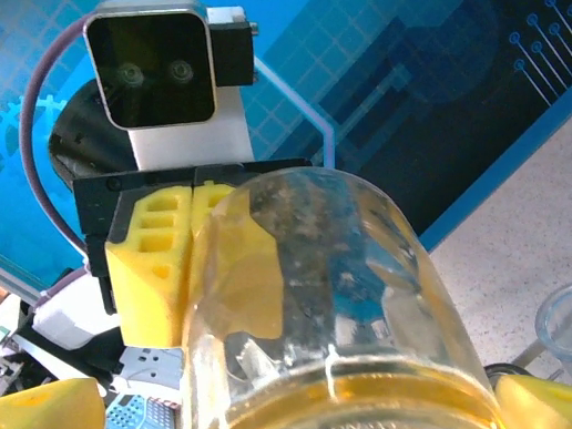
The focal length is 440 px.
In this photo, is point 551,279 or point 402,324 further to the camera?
point 551,279

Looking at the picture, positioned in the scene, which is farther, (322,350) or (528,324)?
(528,324)

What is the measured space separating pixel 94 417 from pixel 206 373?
1.27 inches

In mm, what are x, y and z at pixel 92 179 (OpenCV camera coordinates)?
(-77, -14, 174)

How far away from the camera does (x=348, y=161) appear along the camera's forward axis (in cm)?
73.4

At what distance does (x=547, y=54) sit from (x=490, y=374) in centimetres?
63.7

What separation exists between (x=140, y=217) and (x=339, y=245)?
0.08 m

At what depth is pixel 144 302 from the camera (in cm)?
11.9

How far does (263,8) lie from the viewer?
64.7 cm

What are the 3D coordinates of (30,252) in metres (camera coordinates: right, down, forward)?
(-0.426, 0.063, 0.719)

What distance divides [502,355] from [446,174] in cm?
36.2

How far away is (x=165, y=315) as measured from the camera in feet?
0.38

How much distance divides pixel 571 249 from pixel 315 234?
0.54m

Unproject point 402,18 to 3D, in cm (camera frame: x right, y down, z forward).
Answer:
(17.9, -29.9, 67.5)

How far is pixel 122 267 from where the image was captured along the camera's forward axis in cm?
12.4

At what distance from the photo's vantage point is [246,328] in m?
0.07

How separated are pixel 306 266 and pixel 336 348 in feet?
0.07

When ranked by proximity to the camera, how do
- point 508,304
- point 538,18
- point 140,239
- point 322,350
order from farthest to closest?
point 538,18
point 508,304
point 140,239
point 322,350

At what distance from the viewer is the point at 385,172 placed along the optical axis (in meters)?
0.75

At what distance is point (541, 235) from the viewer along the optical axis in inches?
22.07

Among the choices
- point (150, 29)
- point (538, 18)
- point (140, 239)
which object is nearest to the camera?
point (140, 239)

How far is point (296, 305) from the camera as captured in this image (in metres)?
0.07

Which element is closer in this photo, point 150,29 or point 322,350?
point 322,350
